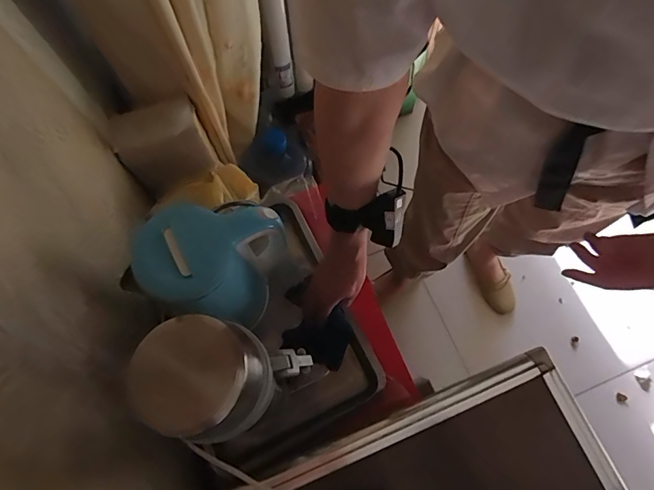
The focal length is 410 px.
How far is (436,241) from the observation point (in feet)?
2.525

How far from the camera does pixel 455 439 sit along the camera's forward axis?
76.6cm

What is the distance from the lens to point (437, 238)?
2.502ft

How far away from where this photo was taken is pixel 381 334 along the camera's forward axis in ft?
2.100

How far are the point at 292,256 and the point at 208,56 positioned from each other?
1.412 feet

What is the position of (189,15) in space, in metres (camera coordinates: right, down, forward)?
(-0.238, -0.397, 0.702)

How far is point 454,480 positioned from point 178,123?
866mm

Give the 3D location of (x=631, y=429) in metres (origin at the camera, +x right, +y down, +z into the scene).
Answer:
(0.898, 0.544, 1.199)

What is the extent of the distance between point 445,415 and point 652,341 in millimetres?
1194

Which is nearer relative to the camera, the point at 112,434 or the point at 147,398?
the point at 147,398

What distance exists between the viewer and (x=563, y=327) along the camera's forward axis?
1.306 metres

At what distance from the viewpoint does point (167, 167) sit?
0.930 metres

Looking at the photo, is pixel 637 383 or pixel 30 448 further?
pixel 637 383

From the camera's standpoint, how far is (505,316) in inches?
52.24

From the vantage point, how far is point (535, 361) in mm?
550

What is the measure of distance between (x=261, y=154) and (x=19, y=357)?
0.925 m

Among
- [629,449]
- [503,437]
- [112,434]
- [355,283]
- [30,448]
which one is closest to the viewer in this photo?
[30,448]

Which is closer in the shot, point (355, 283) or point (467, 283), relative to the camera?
point (355, 283)

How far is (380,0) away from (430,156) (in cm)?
43.9

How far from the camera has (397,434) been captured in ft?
1.712

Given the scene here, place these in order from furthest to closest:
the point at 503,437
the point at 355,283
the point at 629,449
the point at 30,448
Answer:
1. the point at 629,449
2. the point at 503,437
3. the point at 355,283
4. the point at 30,448

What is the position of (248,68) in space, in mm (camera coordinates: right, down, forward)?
(-181, -410, 942)

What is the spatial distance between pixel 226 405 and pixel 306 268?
0.418 metres
